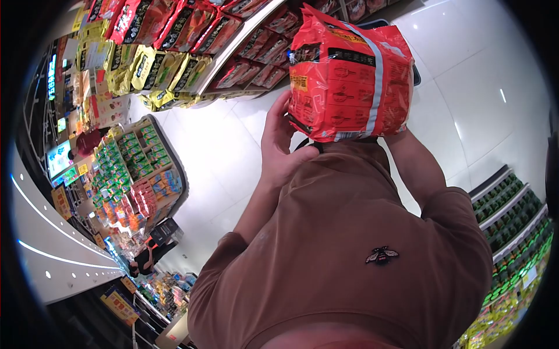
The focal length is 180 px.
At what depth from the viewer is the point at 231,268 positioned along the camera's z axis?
224mm

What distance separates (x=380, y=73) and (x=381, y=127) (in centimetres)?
7.8

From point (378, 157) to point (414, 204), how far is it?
0.16 meters

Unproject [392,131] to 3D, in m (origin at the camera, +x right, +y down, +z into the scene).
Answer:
(0.165, -0.075, 0.238)

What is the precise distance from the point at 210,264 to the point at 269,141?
0.801 ft

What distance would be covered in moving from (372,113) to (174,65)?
730 millimetres

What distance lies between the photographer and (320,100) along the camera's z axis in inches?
7.47

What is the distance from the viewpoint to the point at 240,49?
630 mm

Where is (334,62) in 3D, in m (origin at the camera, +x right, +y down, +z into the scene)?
(0.052, -0.126, 0.158)

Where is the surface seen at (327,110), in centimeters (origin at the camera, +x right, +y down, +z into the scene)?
(4.7, -7.8, 19.1)

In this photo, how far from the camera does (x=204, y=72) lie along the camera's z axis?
0.63m

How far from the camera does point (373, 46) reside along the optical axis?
161 mm

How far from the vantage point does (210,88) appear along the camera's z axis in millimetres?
754

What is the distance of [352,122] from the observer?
0.660ft

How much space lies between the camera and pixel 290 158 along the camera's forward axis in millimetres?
258

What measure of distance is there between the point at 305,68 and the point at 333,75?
0.04 meters

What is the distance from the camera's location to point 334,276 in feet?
0.52
